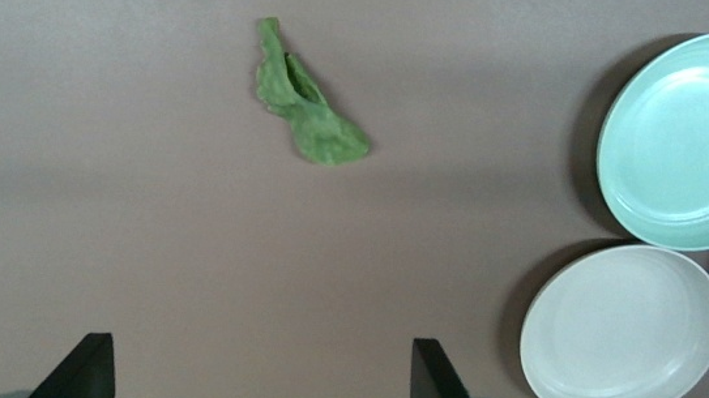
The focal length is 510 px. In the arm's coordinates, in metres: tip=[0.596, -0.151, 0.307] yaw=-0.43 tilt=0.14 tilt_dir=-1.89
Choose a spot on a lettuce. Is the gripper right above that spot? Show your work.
Lettuce: at (304, 93)
Spot straight below the gripper: (279, 164)
Gap right in the image ≈ 0.024 m
Gap up in the image ≈ 0.067 m
Image right, in the arm's axes = (cos(yaw), sin(yaw)) = (cos(-0.43), sin(-0.43)) = (0.909, -0.417)
Image up, in the arm's axes = (-sin(yaw), cos(yaw)) = (0.417, 0.909)
Move = gap right × image right + gap up × image up = 0.024 × (0.909, -0.417) + 0.067 × (0.417, 0.909) = (0.050, 0.051) m
Goal = tip + move = (0.596, -0.151) + (0.050, 0.051) = (0.646, -0.100) m
Length of the move = √(0.050² + 0.051²) = 0.071 m
Lined up (within 0.02 m)? 0.071 ≥ 0.02, so no
